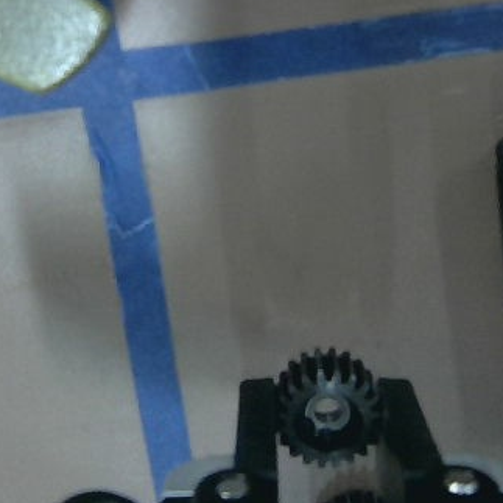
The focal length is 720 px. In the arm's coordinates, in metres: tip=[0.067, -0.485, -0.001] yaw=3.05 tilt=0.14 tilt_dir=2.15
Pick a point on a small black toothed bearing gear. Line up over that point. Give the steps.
Small black toothed bearing gear: pixel (329, 396)
Spot straight below the gripper: (324, 423)
Error right in the image ≈ -0.001 m
Error up in the image ≈ 0.016 m
Image right, in the arm's axes = (cos(yaw), sin(yaw)) = (cos(3.05), sin(3.05)) = (-0.996, 0.091)
Image up, in the arm's axes = (-sin(yaw), cos(yaw)) = (-0.091, -0.996)
Move = error right × image right + error up × image up = -0.001 × (-0.996, 0.091) + 0.016 × (-0.091, -0.996) = (0.000, -0.016) m
Target = tip + move = (0.067, -0.485) + (0.000, -0.016) = (0.067, -0.501) m
Length of the move = √(0.000² + (-0.016)²) = 0.016 m
Already lined up (within 0.02 m)? 0.016 < 0.02, so yes
